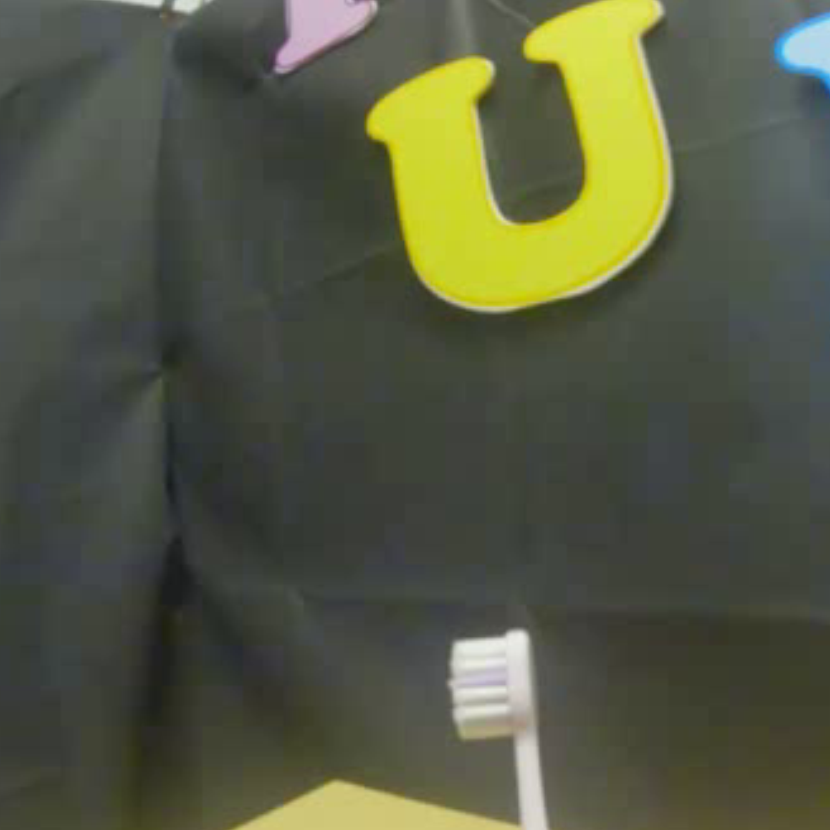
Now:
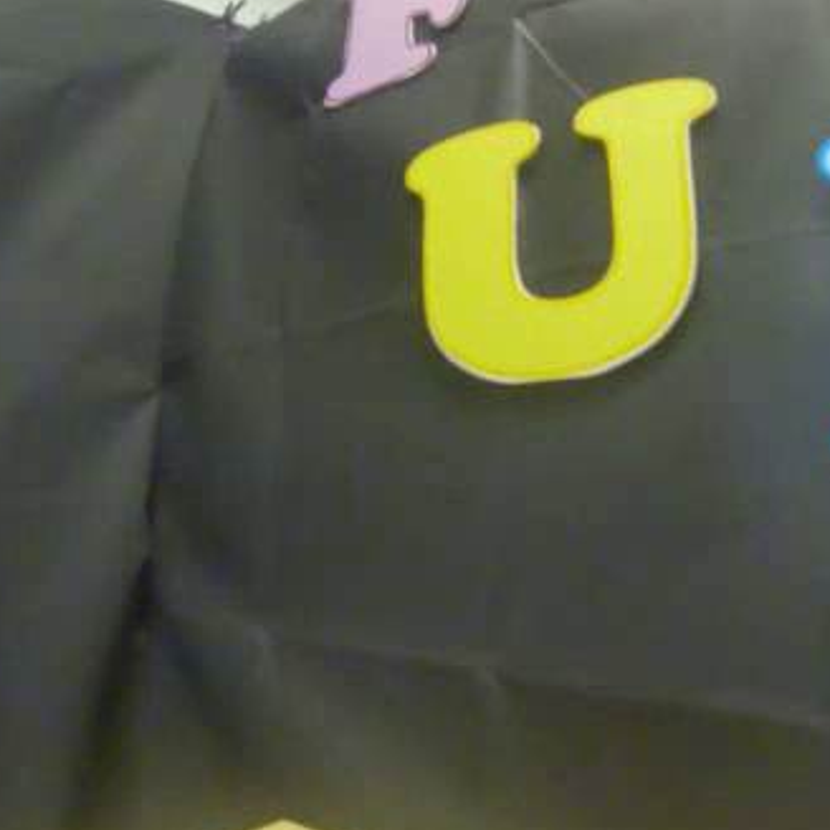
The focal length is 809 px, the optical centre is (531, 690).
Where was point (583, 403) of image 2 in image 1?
[580, 322]
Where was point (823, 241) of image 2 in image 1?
[796, 132]
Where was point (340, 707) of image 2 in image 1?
[383, 659]
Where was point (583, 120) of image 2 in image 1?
[533, 47]
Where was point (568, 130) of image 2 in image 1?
[519, 59]
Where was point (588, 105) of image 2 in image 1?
[535, 32]
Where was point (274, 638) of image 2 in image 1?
[310, 599]
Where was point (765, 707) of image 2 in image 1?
[808, 612]
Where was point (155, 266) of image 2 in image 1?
[135, 251]
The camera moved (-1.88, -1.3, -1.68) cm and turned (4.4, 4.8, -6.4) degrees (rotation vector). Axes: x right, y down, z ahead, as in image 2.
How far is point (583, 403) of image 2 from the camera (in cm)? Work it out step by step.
Match in image 1: (580, 322)
Lens distortion: too large to triangulate
Depth ≈ 58.1 cm
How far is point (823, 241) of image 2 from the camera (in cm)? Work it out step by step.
Match in image 1: (796, 132)
Lens distortion: too large to triangulate
Depth ≈ 44.3 cm
